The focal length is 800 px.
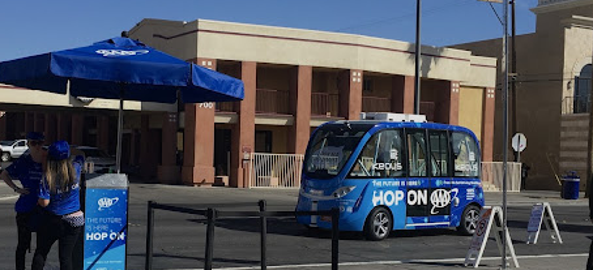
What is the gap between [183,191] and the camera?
2900 cm

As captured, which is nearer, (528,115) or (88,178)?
(88,178)

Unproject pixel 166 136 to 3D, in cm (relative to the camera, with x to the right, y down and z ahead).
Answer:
(-551, 6, 3382)

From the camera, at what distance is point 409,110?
121ft

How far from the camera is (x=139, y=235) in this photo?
1441cm

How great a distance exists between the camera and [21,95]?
32.7 meters

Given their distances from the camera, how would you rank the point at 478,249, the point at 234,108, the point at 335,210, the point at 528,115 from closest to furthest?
the point at 335,210, the point at 478,249, the point at 234,108, the point at 528,115

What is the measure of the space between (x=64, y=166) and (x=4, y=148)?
148 feet

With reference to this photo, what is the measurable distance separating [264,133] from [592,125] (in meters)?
14.2

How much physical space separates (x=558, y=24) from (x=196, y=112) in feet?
69.1

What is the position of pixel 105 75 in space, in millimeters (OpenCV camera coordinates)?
(-2041, -641, 8483)

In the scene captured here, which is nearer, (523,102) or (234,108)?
(234,108)

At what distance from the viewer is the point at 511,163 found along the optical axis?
127ft

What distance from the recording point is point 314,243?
1456cm

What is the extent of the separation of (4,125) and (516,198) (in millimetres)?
47475

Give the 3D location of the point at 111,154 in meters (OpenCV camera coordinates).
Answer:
(-9.70, 1.03, 41.79)

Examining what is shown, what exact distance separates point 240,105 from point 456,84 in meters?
11.3

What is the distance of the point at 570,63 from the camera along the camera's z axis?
4042 cm

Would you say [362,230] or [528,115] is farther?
[528,115]

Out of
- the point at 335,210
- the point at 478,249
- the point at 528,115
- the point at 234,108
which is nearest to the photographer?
the point at 335,210

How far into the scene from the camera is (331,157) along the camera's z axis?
15.2 metres

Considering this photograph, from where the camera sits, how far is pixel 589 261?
10101mm

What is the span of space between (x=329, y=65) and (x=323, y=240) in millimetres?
19688
